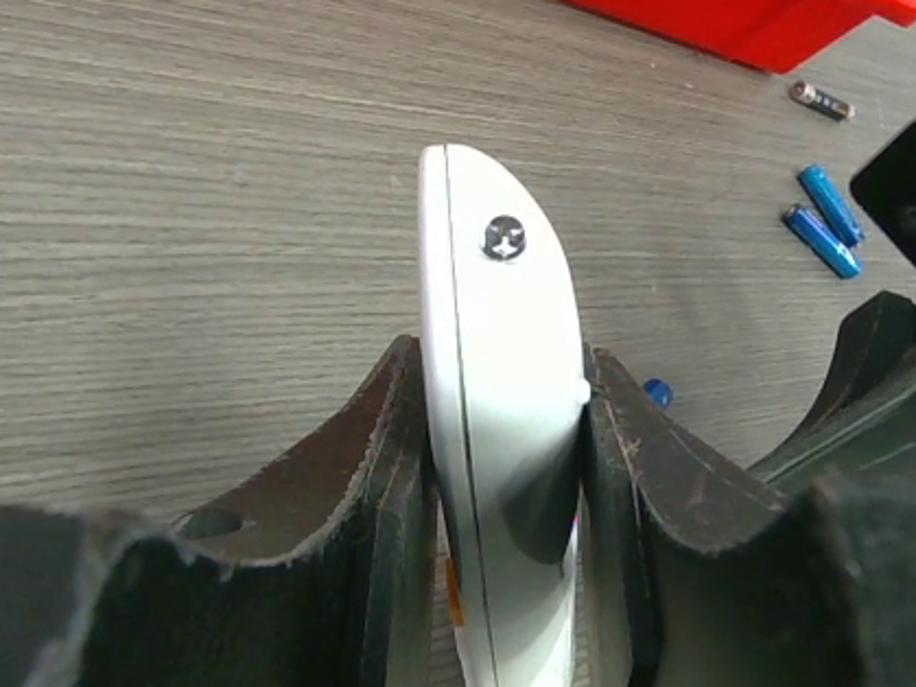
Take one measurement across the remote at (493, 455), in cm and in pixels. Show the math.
Real size ≈ 1.7 cm
Opposite edges: (433, 461), (575, 448)
Apparent size = √((575 − 433)² + (461 − 448)²) = 143 px
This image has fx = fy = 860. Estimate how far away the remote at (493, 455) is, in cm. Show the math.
Depth = focal length × real size ÷ apparent size = 860 × 1.7 ÷ 143 = 10.2 cm
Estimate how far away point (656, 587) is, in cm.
6.2
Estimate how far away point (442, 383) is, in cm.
9.7
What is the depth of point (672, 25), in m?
0.38
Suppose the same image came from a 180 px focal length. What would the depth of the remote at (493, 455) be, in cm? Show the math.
Depth = focal length × real size ÷ apparent size = 180 × 1.7 ÷ 143 = 2.1 cm
